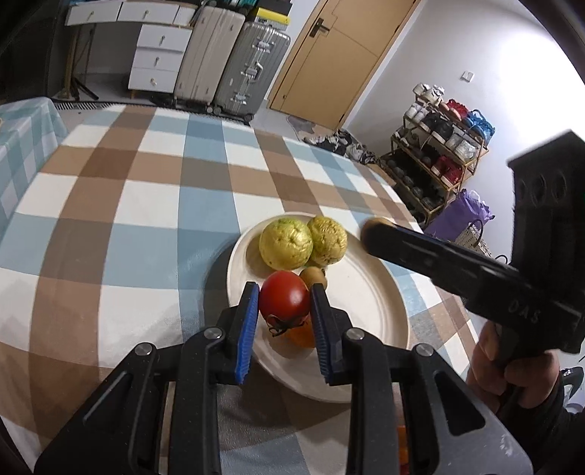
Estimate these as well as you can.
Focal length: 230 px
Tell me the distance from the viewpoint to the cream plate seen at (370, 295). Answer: roughly 25.7 cm
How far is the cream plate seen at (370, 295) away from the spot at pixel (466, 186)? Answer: roughly 169.1 cm
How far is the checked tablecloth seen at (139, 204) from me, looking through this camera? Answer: roughly 19.6 cm
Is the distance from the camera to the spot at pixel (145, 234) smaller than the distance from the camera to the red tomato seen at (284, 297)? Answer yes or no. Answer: no
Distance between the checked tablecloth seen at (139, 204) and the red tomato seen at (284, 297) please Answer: roughly 18.0 cm
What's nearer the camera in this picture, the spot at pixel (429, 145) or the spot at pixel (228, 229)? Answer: the spot at pixel (228, 229)
